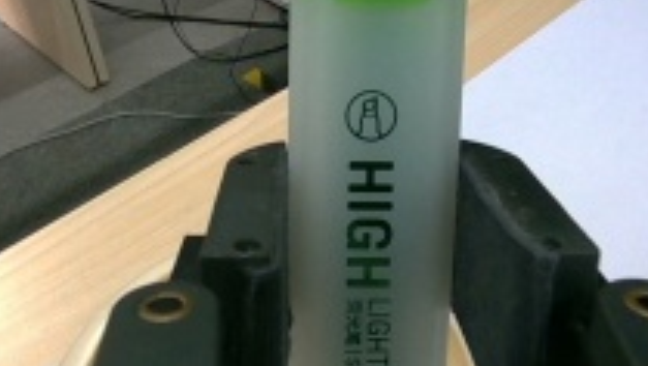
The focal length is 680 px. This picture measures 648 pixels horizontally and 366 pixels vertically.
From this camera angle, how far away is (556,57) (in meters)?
0.40

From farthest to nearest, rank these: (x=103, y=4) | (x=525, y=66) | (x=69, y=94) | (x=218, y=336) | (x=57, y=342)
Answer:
(x=103, y=4)
(x=69, y=94)
(x=525, y=66)
(x=57, y=342)
(x=218, y=336)

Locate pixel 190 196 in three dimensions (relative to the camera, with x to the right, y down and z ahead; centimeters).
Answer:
(-7.4, 0.7, 37.2)

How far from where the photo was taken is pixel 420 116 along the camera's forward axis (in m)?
0.09

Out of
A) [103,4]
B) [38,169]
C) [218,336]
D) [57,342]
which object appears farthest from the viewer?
[103,4]

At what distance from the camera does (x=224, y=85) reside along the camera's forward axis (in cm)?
169.0

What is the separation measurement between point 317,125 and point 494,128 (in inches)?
11.14

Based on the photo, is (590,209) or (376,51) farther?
(590,209)

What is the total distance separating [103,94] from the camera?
5.551 feet

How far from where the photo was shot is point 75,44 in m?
1.62

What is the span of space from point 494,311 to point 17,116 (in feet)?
5.76

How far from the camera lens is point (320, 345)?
98mm

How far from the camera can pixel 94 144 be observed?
1.54 m

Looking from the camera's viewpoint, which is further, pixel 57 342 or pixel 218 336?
pixel 57 342

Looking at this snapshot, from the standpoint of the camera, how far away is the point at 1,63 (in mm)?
1835

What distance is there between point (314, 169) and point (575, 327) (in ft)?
0.12

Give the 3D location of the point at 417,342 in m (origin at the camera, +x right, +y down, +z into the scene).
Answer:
(0.013, 0.023, 0.099)

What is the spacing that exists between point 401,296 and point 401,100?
28 mm

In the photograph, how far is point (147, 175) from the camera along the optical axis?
392mm

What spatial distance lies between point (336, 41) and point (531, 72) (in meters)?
0.33

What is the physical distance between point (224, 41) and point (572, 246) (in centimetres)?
182.1

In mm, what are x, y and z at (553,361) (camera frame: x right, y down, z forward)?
(27, 21, 80)

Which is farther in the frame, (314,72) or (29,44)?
(29,44)
